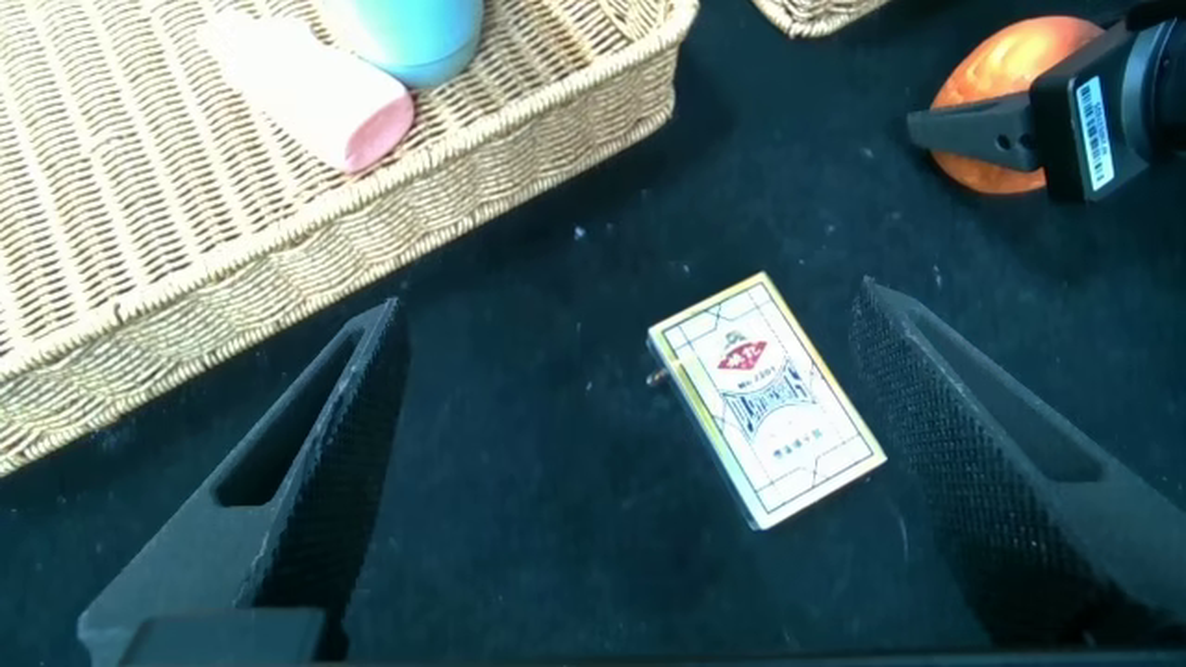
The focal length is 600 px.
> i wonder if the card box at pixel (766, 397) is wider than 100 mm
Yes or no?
no
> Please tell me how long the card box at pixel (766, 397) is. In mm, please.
I'd say 97 mm.
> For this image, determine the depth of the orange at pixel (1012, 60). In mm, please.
Approximately 257 mm.
